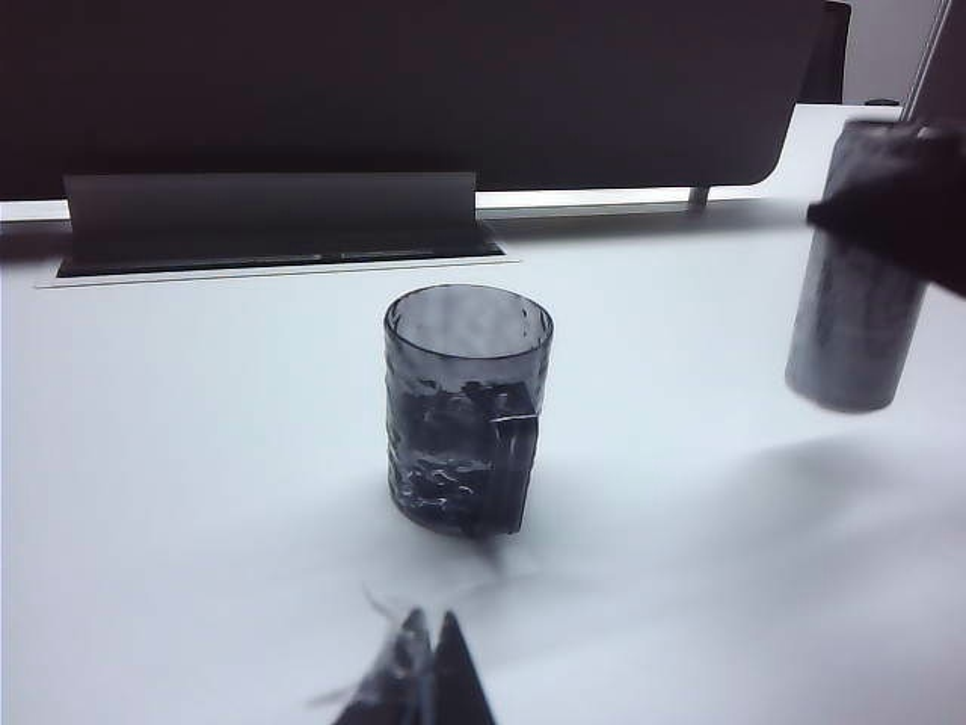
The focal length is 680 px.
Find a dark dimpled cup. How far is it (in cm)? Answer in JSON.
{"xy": [461, 401], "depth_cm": 28.8}
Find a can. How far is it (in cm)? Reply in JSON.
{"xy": [853, 301], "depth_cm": 34.2}
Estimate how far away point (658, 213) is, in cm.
81.2
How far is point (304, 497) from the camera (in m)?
0.34
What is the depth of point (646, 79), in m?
0.71
